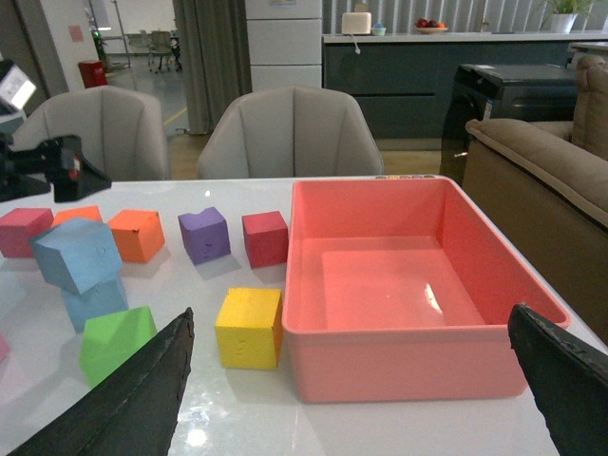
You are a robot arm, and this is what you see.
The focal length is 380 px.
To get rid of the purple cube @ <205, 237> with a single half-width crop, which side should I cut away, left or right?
Left

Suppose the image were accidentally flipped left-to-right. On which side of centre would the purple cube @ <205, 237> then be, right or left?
Right

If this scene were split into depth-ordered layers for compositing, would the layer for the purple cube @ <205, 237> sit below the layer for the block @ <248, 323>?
Yes

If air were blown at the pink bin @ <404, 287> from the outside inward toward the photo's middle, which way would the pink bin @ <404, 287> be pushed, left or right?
Left

